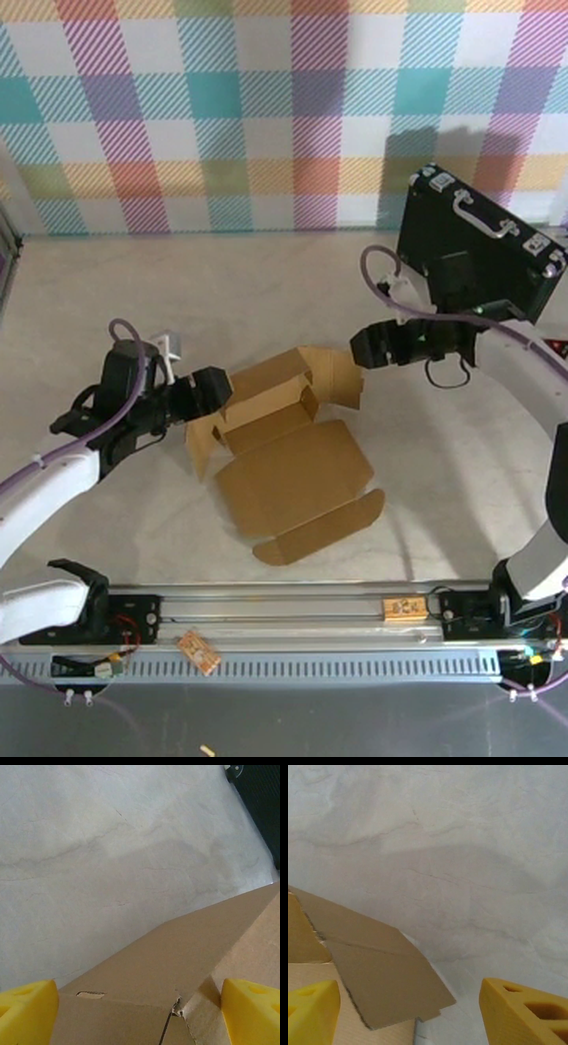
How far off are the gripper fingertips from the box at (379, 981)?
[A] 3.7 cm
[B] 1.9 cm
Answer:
[A] 3.7 cm
